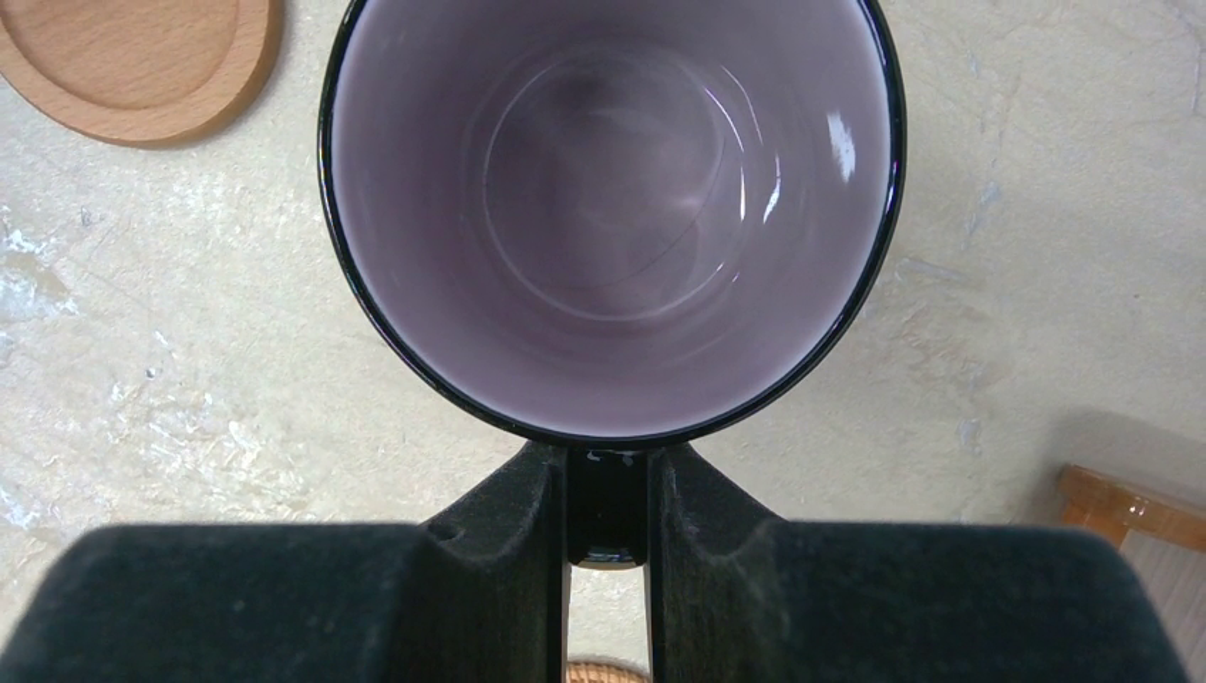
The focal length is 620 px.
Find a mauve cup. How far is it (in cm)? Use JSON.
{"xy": [613, 167], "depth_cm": 15.6}
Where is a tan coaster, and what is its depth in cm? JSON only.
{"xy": [140, 70], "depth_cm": 18.7}
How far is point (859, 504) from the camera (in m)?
0.232
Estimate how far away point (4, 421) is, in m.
0.209
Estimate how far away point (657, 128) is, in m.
0.155
